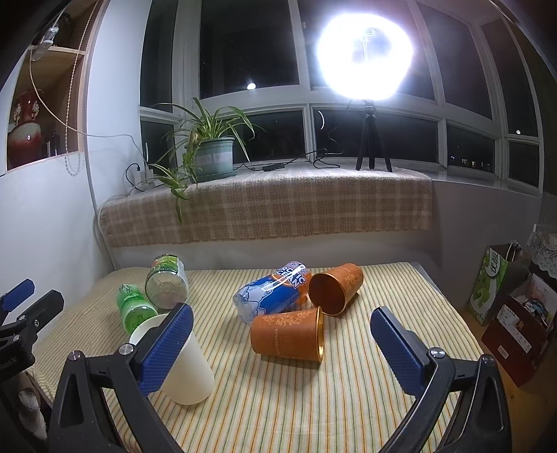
[request] How far is the blue bottle near column 271, row 296 from me, looking through this camera? Tell me briefly.
[reply] Approximately 29.9cm.
[request] quick check: the spot at column 187, row 371 or the spot at column 437, row 270 closer to cam? Answer in a sentence.
[reply] The spot at column 187, row 371 is in front.
[request] the depth at the spot at column 230, row 402? Tell me briefly.
[reply] Estimated at 19.1cm.
[request] Which is at a greater distance from the camera, the spot at column 334, row 259 or the spot at column 419, row 321? Answer in a sentence.
[reply] The spot at column 334, row 259 is further away.
